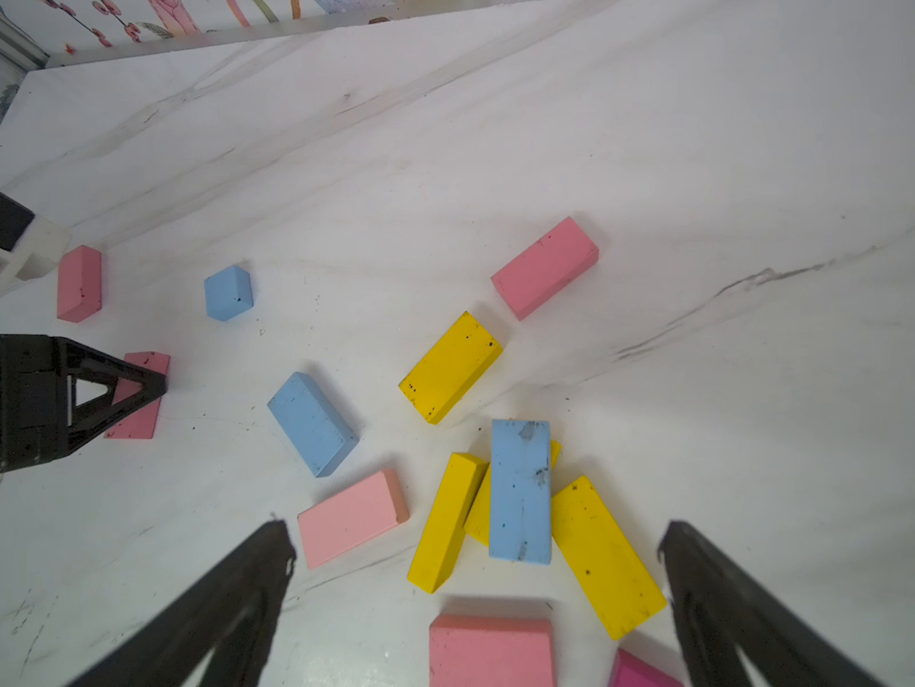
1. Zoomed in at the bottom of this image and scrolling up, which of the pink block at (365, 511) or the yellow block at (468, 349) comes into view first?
The pink block
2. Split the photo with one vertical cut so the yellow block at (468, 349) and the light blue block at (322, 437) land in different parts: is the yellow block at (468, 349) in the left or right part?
Right
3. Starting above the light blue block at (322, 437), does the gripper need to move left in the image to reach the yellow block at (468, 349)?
No
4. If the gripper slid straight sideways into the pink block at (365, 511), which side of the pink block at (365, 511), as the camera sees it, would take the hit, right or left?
Right
